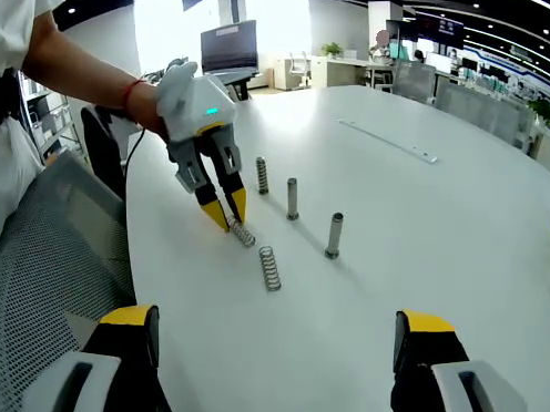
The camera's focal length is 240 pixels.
- Say the depth of point 391,228. Use inches. Just the number.
= 11.3
- Tell me the distance between the camera and point 436,213. Use inches. Just the number.
= 11.9
- distance from camera to point 414,163 (inches)? Just the number.
= 16.7
- what's the real distance point 459,222 to point 315,86
Use inches. Just the number.
= 159.4
- Is point 169,294 nearer the camera than point 315,86, or is it the reverse?
= point 169,294
- Range to point 343,328 (inches)? Just the number.
= 7.5
- I'd like to know the distance between point 391,228 and point 343,328. Use inches. Just the number.
= 6.2
- In this picture, how far from the camera is point 459,222 (inches)? Just the number.
= 11.1
